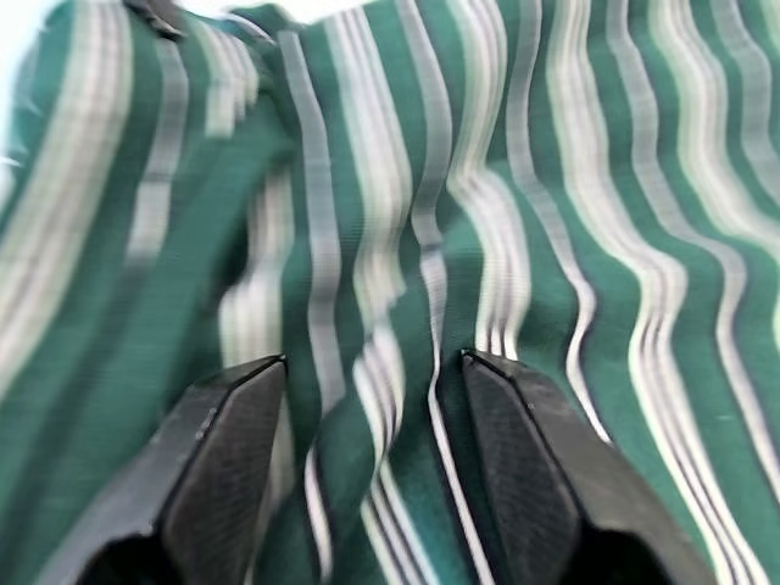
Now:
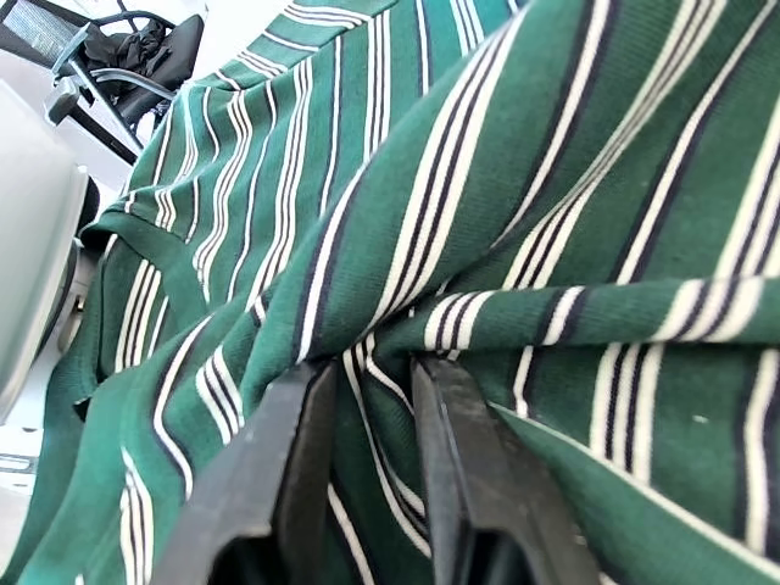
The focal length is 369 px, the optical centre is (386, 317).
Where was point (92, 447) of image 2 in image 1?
out of view
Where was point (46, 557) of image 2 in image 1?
out of view
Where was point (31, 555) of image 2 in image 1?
out of view
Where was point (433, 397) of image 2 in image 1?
moved
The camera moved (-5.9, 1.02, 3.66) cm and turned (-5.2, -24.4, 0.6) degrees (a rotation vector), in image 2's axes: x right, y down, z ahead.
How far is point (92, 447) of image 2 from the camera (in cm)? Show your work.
Same point in image 1: out of view, so can't triangulate
Estimated depth: about 14.0 cm
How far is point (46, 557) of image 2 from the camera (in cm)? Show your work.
Same point in image 1: out of view, so can't triangulate
Estimated depth: about 13.1 cm
